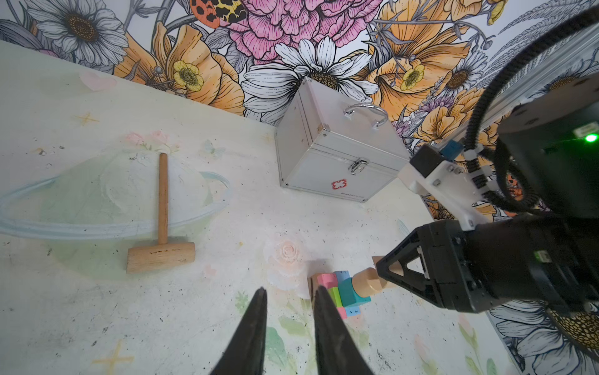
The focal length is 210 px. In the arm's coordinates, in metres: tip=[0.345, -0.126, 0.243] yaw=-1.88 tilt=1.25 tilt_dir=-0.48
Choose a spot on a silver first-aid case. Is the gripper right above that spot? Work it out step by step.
Silver first-aid case: at (337, 156)
Going straight down, the gripper lands at: (199, 355)
Offset right in the image: about 0.155 m
Offset up in the image: about 0.275 m
Image right, in the arm's axes = (cos(yaw), sin(yaw)) = (cos(-1.88), sin(-1.88)) = (-0.304, -0.953)
Image up, in the arm's axes = (-sin(yaw), cos(yaw)) = (0.953, -0.304)
Move = offset right * image right + offset up * image up = 0.155 * (-0.304, -0.953) + 0.275 * (0.953, -0.304) = (0.215, -0.231) m
Target = tip + move = (0.345, -0.126) + (0.215, -0.231) = (0.560, -0.357) m
Distance to move = sqrt(0.215^2 + (-0.231)^2) = 0.316 m
Lined up (within 0.02 m)? 0.316 >= 0.02, so no
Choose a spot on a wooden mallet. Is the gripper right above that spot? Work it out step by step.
Wooden mallet: at (161, 249)
Going straight down, the gripper lands at: (199, 355)
Offset right in the image: about -0.077 m
Offset up in the image: about 0.093 m
Image right, in the arm's axes = (cos(yaw), sin(yaw)) = (cos(-1.88), sin(-1.88)) = (-0.304, -0.953)
Image up, in the arm's axes = (-sin(yaw), cos(yaw)) = (0.953, -0.304)
Move = offset right * image right + offset up * image up = -0.077 * (-0.304, -0.953) + 0.093 * (0.953, -0.304) = (0.112, 0.045) m
Target = tip + move = (0.345, -0.126) + (0.112, 0.045) = (0.457, -0.081) m
Distance to move = sqrt(0.112^2 + 0.045^2) = 0.121 m
Lined up (within 0.02 m)? 0.121 >= 0.02, so no
